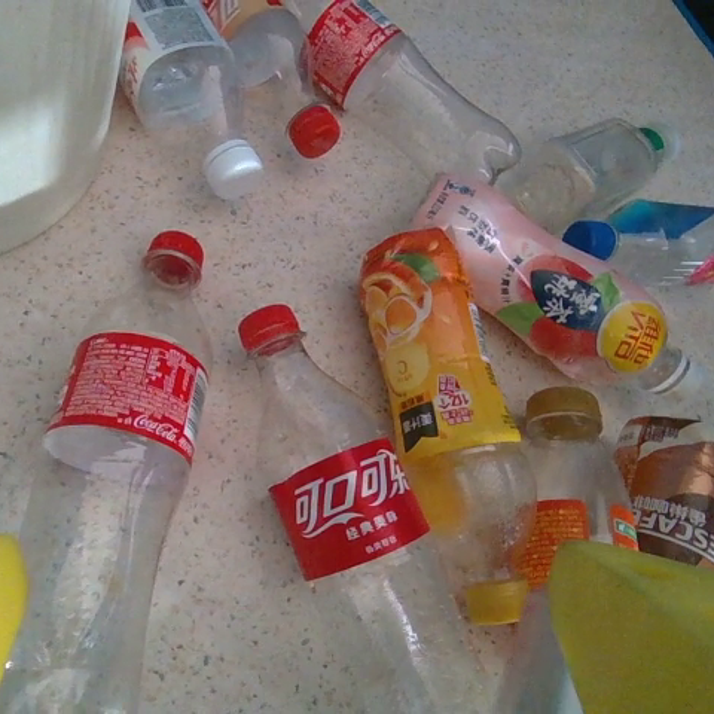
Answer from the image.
the pink-labelled bottle at (546, 290) left-right relation to gripper - Right.
the orange juice bottle at (433, 374) left or right of hand - Right.
L/R of the brown-capped bottle at (567, 491) w.r.t. gripper - Right.
